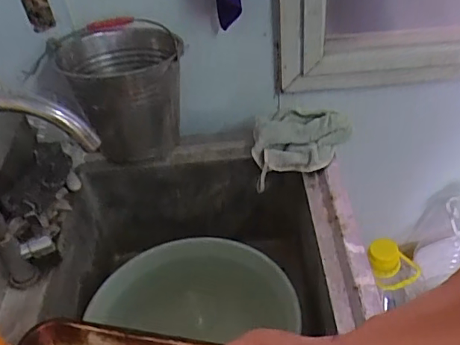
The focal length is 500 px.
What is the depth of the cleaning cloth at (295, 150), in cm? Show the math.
Edges: (252, 158), (348, 120)
True size ≈ 19.7 cm
Size in pixels = √((348 - 252)² + (158 - 120)²) = 103 px
Depth = focal length × true size / size in pixels = 500 × 19.7 / 103 = 95.6 cm
